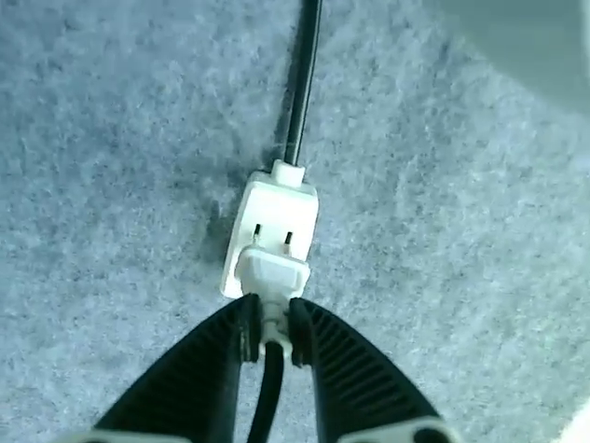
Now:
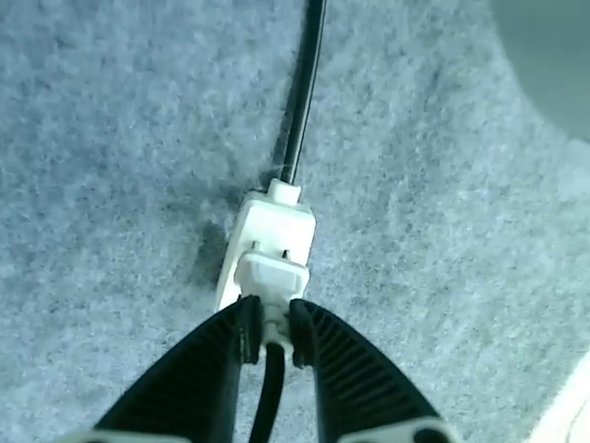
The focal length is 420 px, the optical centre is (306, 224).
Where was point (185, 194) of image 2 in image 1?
[192, 172]
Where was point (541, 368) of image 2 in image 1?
[572, 365]
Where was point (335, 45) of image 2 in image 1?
[336, 20]
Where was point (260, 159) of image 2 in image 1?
[264, 136]
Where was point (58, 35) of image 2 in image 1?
[65, 19]
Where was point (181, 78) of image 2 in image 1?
[182, 58]
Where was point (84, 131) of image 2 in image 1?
[95, 110]
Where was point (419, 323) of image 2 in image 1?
[433, 309]
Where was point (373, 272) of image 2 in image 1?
[382, 255]
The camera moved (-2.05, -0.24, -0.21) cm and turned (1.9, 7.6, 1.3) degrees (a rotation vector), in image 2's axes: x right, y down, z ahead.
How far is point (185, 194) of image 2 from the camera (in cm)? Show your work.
In image 1: (192, 172)
Lens distortion: small
Without the rotation = (192, 172) rotated by (-1.9, -7.6, -1.3) degrees = (129, 187)
Shift in x = 129 - 185 = -56 px
Pixels from centre = 129 - 306 = -177 px
Depth = (focal length * move right - pixels from centre * move ahead) / shift = (420 * (-2.05) - (-177) * (-0.21)) / (-56) = (-861 - 37.17) / (-56) = -898.17 / (-56) = 16.0 cm
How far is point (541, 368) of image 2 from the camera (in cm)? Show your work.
In image 1: (572, 365)
Lens distortion: small
Without the rotation = (572, 365) rotated by (-1.9, -7.6, -1.3) degrees = (505, 365)
Shift in x = 505 - 541 = -36 px
Pixels from centre = 505 - 306 = 199 px
Depth = (focal length * move right - pixels from centre * move ahead) / shift = (420 * (-2.05) - 199 * (-0.21)) / (-36) = (-861 - (-41.79)) / (-36) = -819.21 / (-36) = 22.8 cm
